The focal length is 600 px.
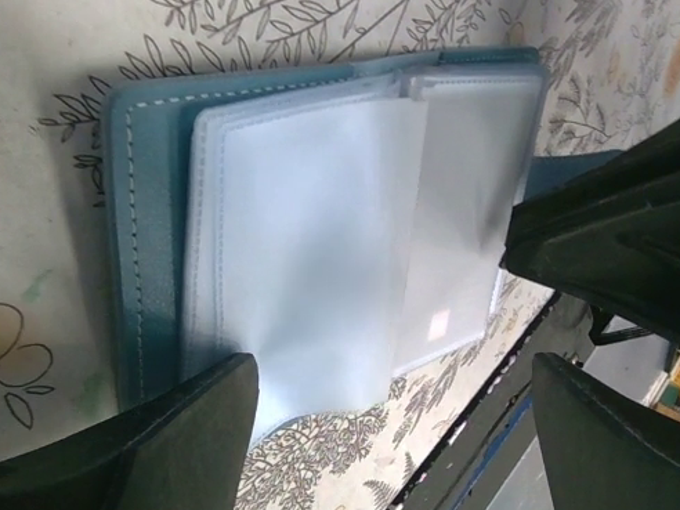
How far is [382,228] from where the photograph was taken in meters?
0.16

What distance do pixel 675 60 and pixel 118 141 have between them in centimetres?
34.1

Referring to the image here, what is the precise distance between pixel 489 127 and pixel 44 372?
0.419 ft

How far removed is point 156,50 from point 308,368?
0.09m

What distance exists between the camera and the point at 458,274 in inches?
7.49

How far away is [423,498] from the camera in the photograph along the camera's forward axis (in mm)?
293

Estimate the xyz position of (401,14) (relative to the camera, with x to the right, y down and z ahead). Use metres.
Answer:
(0.016, -0.061, 0.153)

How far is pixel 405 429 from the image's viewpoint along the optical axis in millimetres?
247

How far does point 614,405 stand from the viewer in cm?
9.9

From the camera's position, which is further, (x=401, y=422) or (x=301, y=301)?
(x=401, y=422)

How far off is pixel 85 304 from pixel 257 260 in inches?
1.37

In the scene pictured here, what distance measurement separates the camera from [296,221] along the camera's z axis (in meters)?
0.14

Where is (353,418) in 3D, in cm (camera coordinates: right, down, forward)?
(0.5, 5.8, 21.1)

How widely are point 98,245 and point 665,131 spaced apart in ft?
0.56

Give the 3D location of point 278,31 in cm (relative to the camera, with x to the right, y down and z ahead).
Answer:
(-1.2, -4.7, 12.8)

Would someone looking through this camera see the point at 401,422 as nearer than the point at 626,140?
Yes

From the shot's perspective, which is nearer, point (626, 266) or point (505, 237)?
point (626, 266)

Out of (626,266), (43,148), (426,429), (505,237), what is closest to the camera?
(43,148)

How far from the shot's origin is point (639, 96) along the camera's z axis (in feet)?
1.02

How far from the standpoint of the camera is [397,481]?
261 mm

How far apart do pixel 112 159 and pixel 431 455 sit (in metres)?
0.23

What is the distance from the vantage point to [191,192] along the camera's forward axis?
114 millimetres

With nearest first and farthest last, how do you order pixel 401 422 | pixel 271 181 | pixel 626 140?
pixel 271 181 → pixel 401 422 → pixel 626 140
